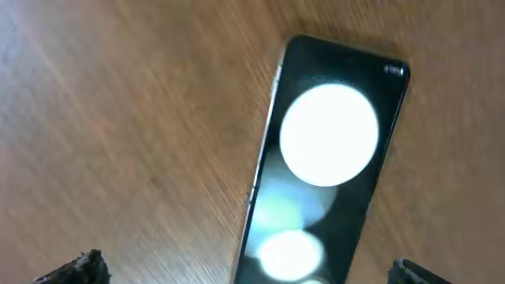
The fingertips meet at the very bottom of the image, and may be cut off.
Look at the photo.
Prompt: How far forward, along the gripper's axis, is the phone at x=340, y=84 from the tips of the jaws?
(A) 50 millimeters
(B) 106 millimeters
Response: B

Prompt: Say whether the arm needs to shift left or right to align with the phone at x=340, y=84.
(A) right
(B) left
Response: A

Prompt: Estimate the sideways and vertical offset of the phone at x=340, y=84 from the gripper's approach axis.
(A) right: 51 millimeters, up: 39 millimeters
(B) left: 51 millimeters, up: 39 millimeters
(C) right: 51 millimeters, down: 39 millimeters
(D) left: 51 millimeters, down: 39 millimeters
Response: A

